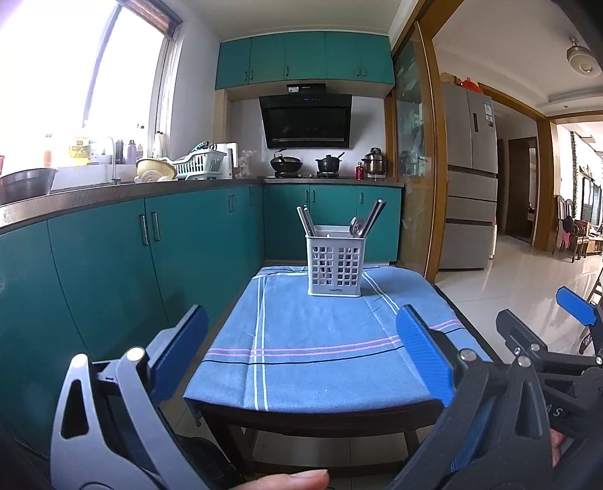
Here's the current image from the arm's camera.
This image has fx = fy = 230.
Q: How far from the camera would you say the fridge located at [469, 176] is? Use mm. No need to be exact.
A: 1703
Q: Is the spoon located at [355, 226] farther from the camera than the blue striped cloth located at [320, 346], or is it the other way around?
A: spoon
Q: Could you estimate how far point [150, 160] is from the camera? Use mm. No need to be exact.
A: 939
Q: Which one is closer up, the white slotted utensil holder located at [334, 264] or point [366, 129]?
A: white slotted utensil holder located at [334, 264]
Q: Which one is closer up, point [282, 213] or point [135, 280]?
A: point [135, 280]
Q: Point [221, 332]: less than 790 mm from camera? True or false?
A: true
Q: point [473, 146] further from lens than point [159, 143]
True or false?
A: true
